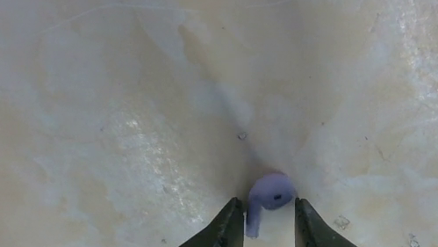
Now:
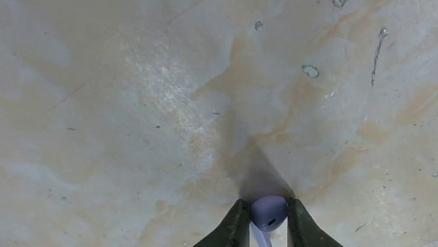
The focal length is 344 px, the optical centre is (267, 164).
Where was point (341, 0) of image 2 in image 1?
out of view
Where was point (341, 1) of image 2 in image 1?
out of view
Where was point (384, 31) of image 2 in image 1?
out of view
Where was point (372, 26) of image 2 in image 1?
out of view
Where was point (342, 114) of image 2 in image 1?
out of view
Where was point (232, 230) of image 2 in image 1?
on the gripper
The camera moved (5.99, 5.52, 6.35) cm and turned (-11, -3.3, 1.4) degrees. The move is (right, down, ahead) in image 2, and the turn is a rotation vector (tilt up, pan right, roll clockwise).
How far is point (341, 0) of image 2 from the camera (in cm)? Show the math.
Same point in image 1: out of view, so can't triangulate
Depth by eye: about 10.1 cm
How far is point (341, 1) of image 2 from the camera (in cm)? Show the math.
Same point in image 1: out of view, so can't triangulate
Depth by eye: about 10.1 cm
